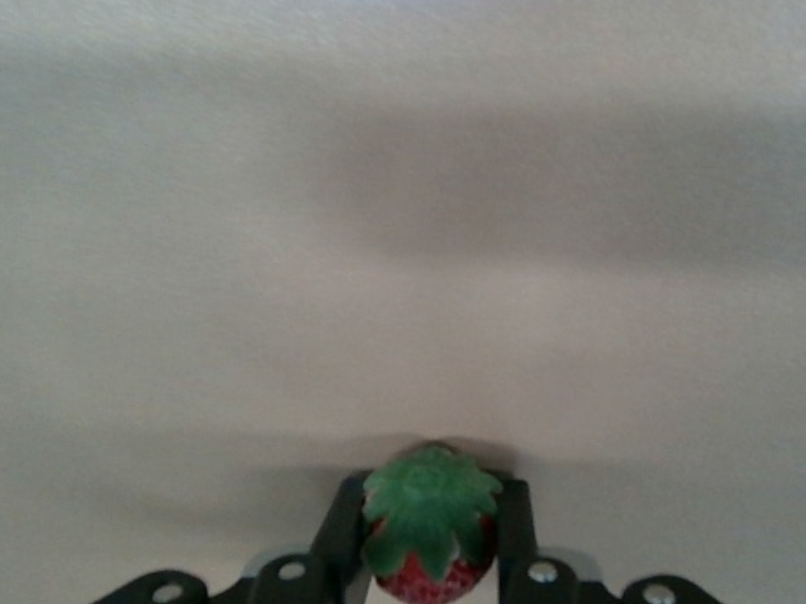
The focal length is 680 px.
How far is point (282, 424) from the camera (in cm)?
15.2
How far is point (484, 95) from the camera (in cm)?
13.2
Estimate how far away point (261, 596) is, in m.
0.110
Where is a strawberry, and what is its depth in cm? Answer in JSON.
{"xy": [426, 531], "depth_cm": 13.6}
